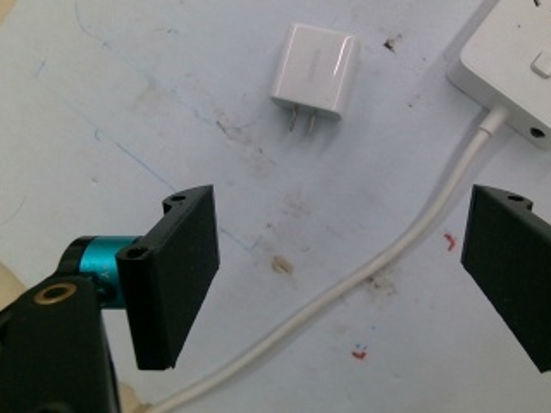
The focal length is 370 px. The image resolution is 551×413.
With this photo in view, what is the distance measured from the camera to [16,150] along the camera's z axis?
11.63 inches

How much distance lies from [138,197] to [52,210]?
6.9 centimetres

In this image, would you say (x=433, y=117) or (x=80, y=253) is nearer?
(x=80, y=253)

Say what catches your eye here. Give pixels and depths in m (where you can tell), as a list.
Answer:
- white charger plug (315, 71): 0.225 m
- white table cover (97, 104): 0.283 m
- white cable (391, 253)

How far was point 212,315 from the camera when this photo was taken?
262 millimetres

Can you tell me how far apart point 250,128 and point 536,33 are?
0.18 m

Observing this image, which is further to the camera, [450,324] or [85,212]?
[85,212]

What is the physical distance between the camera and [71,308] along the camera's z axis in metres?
0.07

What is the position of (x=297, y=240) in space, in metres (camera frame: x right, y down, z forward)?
(0.015, 0.023, 0.252)

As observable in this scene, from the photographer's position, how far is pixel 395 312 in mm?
238

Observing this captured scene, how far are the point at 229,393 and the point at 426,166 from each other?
202 mm

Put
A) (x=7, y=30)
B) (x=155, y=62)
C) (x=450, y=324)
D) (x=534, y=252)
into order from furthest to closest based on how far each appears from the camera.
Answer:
(x=7, y=30)
(x=155, y=62)
(x=450, y=324)
(x=534, y=252)

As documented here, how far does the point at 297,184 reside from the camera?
0.830 ft

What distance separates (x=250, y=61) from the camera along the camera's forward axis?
261 millimetres

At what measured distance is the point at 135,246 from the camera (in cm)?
7.9

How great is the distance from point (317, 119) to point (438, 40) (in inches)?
3.73

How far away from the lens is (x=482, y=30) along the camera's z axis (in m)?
0.20

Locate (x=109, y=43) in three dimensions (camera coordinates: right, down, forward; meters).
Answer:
(-0.121, -0.120, 0.283)
